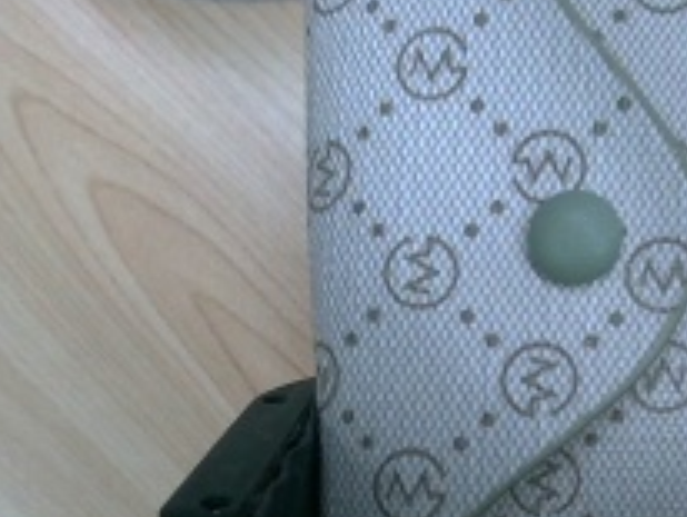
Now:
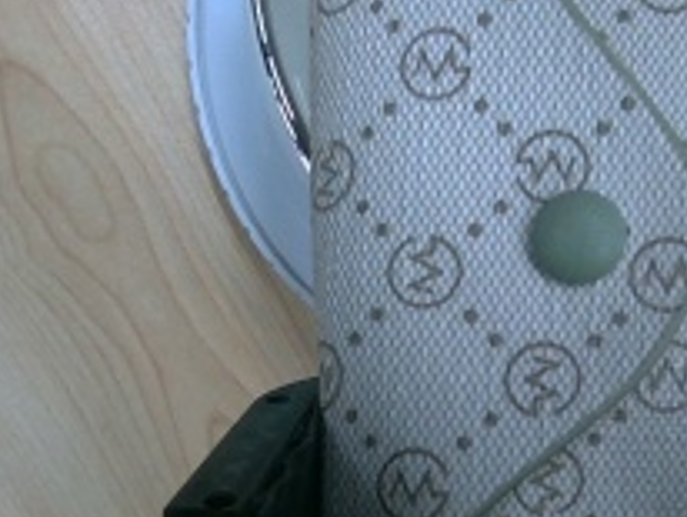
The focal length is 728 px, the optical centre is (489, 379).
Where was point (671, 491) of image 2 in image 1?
moved
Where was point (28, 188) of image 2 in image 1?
out of view
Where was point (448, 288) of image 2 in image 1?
moved
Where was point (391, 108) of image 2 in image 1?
moved
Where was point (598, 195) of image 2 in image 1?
moved
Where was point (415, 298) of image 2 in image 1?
moved
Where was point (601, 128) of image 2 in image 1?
moved
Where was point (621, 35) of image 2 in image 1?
moved
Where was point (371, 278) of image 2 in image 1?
moved
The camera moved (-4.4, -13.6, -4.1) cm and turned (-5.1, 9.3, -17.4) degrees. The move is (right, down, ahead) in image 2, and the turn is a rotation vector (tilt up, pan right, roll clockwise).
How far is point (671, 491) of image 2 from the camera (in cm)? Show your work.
In image 1: it moved, so can't triangulate
Estimated depth ~ 8.4 cm
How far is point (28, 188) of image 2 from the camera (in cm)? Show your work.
In image 1: out of view, so can't triangulate
Estimated depth ~ 17.5 cm
